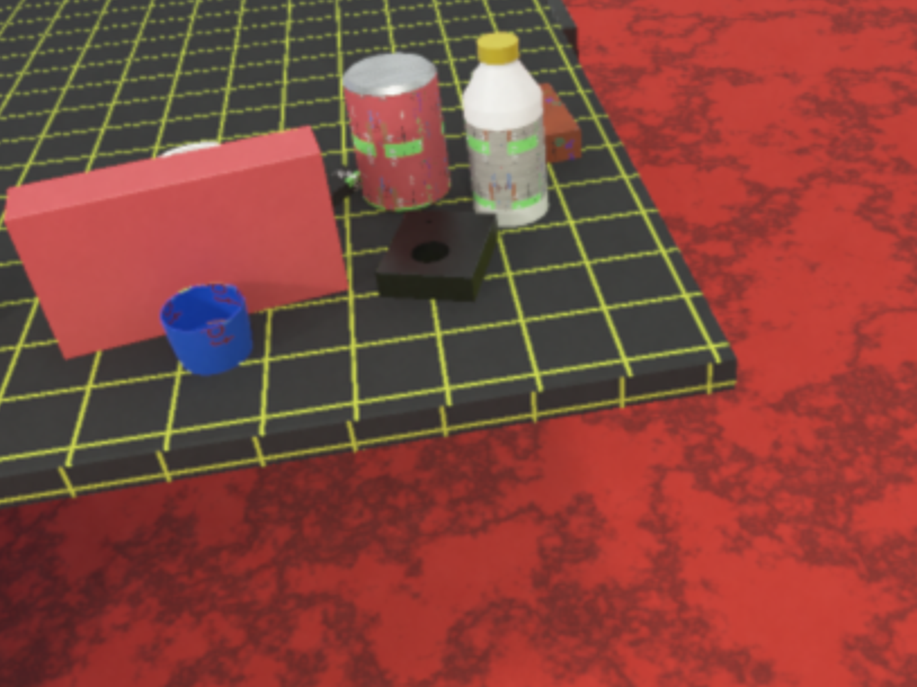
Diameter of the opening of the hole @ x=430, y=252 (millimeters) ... 29
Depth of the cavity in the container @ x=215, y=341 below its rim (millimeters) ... 30
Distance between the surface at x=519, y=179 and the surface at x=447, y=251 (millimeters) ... 83
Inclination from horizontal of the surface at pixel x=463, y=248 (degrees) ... 0
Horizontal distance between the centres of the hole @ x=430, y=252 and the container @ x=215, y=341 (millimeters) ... 164
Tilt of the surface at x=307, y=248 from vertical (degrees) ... 0
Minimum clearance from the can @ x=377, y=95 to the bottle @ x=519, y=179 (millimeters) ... 28
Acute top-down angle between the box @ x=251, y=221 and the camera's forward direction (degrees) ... 78
